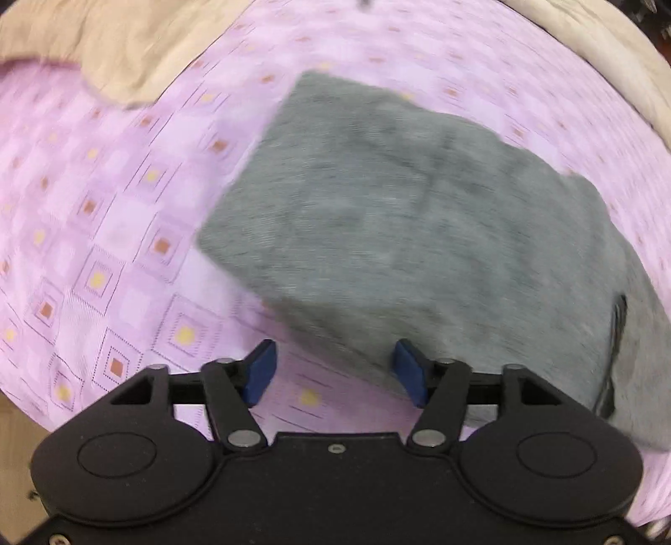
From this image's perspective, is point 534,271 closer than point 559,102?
Yes

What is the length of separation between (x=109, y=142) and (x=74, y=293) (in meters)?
0.14

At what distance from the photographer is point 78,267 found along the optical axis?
0.557 ft

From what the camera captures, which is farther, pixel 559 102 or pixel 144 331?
pixel 559 102

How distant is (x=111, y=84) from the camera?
0.693 feet

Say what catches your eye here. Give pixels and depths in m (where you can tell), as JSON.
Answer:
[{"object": "grey pants", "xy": [401, 234], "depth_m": 0.179}, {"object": "pink bedsheet", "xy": [105, 218], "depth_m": 0.184}, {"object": "beige blanket", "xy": [114, 54]}]

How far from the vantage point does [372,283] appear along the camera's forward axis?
0.17 m

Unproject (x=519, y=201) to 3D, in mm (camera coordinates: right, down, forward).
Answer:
(135, -63, 201)

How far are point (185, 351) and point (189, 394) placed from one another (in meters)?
0.09

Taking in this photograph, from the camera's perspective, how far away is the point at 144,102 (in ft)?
0.71

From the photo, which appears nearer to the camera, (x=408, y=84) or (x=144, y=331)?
(x=144, y=331)

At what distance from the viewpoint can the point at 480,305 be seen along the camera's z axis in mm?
178

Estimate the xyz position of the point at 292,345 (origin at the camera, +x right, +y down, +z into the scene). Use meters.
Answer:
(-0.026, 0.034, 0.179)

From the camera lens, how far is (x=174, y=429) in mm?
61

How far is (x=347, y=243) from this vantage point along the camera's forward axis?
17.4 centimetres

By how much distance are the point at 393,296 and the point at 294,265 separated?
0.06 meters

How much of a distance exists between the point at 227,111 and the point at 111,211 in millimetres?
122

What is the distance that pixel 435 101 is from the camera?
256 millimetres
